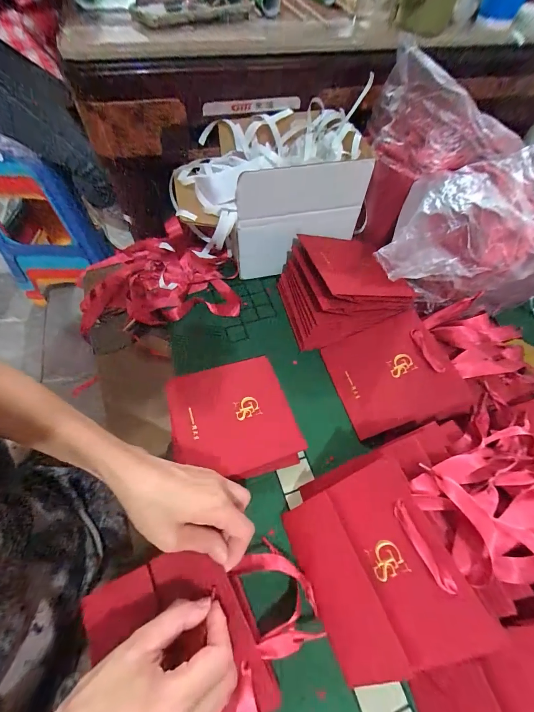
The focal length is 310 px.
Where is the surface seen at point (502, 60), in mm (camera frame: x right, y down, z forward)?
(405, -508, 525)

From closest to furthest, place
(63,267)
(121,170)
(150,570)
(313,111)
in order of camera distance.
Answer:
(150,570) < (313,111) < (121,170) < (63,267)

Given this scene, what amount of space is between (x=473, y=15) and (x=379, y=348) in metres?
0.548

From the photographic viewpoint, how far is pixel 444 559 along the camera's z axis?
0.784 feet

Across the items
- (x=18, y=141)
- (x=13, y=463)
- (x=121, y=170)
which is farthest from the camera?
(x=18, y=141)

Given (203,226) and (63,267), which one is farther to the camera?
(63,267)

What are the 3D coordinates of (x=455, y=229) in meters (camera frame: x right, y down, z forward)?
(0.199, -0.134, 0.323)

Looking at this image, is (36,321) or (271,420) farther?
(36,321)

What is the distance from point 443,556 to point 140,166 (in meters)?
0.691

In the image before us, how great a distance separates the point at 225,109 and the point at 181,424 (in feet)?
1.493

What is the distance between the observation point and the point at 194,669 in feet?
0.700

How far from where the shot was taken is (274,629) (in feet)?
0.878

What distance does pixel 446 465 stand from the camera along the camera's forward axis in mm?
273

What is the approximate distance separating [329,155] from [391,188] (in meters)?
0.103

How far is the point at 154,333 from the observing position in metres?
0.459

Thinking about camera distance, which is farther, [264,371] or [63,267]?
[63,267]

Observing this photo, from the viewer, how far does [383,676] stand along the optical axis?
0.789ft

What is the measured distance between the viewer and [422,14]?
18.31 inches

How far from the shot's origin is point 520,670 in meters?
0.222

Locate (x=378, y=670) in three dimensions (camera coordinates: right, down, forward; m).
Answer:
(0.089, 0.250, 0.243)

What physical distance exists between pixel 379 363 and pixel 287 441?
0.524ft

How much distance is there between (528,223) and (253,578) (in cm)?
54.9

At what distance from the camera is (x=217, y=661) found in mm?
220
